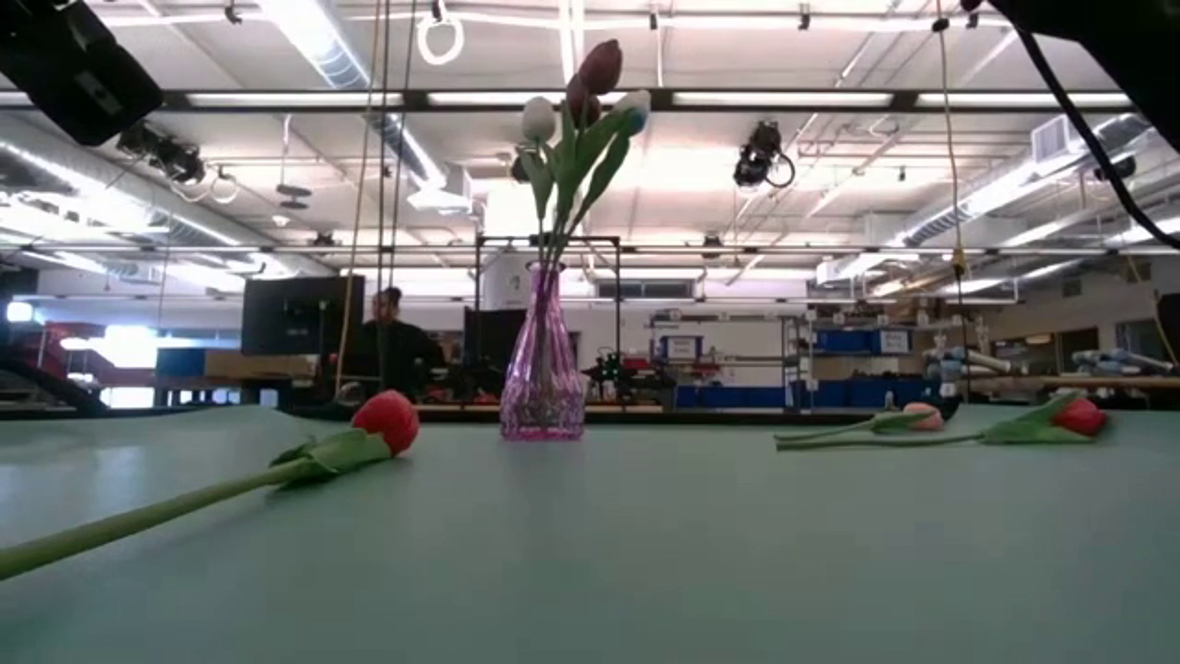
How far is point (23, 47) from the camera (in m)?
0.327
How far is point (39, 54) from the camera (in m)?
0.310
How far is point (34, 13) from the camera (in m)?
0.350
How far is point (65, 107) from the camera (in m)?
0.386
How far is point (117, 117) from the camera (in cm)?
39.5
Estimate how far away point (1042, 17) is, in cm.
35.2
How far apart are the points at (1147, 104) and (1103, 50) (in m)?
0.043
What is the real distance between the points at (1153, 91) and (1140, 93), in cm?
0.6
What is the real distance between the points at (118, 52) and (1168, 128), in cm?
64.6
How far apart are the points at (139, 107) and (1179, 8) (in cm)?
62.3
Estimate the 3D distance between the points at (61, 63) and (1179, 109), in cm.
61.2
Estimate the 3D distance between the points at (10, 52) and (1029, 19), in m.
0.578
